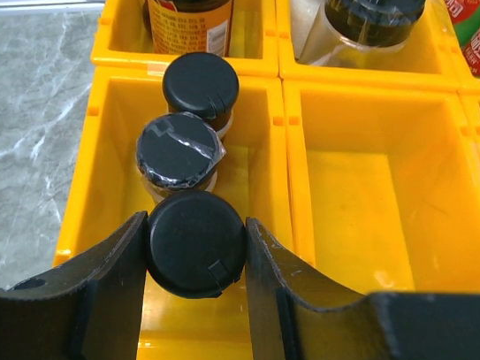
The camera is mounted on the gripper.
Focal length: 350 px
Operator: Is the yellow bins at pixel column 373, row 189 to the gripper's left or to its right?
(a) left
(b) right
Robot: (b) right
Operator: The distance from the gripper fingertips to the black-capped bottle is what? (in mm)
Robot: 21 mm
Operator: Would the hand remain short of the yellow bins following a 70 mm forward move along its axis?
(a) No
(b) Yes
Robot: (b) Yes
